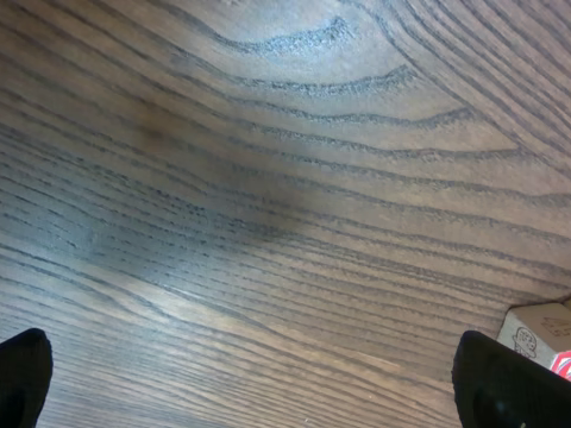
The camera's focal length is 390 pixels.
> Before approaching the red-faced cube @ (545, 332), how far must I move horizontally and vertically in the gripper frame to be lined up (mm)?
Right by 144 mm; down by 59 mm.
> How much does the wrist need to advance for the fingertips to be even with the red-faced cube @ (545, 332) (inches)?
2.7 in.
